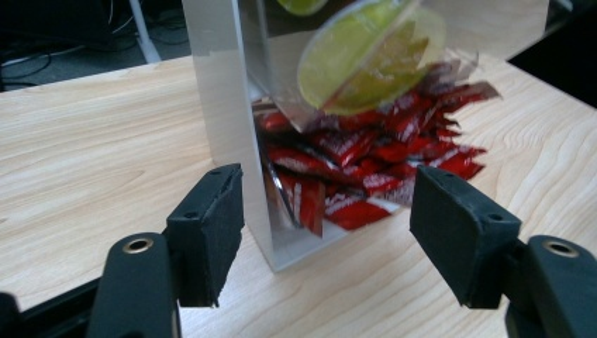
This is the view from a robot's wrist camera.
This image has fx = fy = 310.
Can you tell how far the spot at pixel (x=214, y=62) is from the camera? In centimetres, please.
Around 16.8 centimetres
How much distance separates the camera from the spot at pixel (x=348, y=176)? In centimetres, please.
Around 14.8 centimetres
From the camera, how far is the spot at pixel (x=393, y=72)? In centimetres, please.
Around 11.6 centimetres
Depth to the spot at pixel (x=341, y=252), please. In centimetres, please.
Around 23.4 centimetres
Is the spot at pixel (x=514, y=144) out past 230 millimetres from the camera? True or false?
True
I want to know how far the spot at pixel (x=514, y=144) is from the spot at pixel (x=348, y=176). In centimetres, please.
Around 29.0 centimetres
